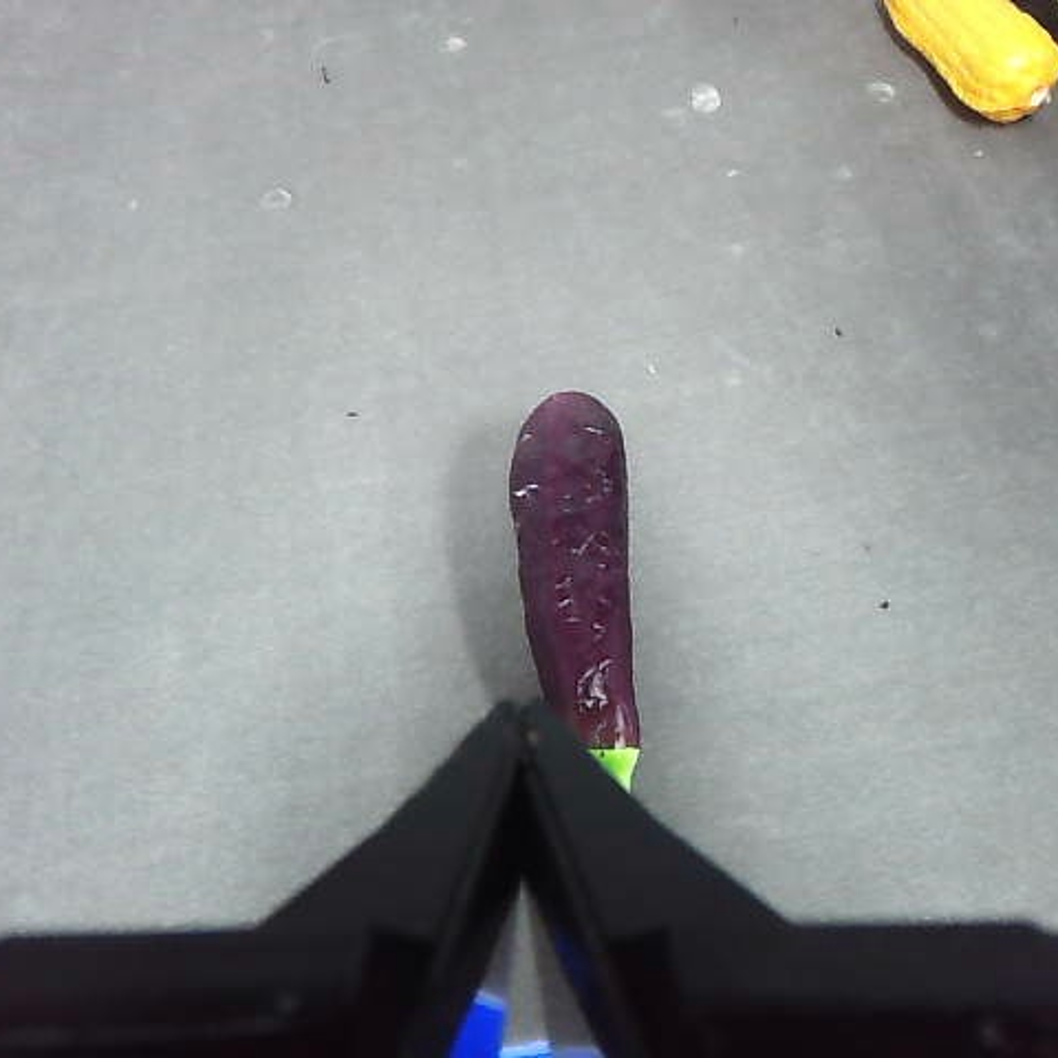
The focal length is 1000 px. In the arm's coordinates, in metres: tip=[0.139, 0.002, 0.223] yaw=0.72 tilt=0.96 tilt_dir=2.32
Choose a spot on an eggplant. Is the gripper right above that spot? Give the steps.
Eggplant: pixel (574, 563)
Where the gripper would land: (565, 1036)
Offset right in the picture ≈ 0.009 m
Offset up in the picture ≈ 0.135 m
Picture right, in the arm's axes = (cos(yaw), sin(yaw)) = (cos(0.72), sin(0.72)) = (0.752, 0.659)
Picture up, in the arm's axes = (-sin(yaw), cos(yaw)) = (-0.659, 0.752)
Move = offset right × picture right + offset up × picture up = 0.009 × (0.752, 0.659) + 0.135 × (-0.659, 0.752) = (-0.082, 0.107) m
Target = tip + move = (0.139, 0.002) + (-0.082, 0.107) = (0.057, 0.109) m
Distance to move = √((-0.082)² + 0.107²) = 0.135 m
Lined up (within 0.02 m)? 0.135 ≥ 0.02, so no
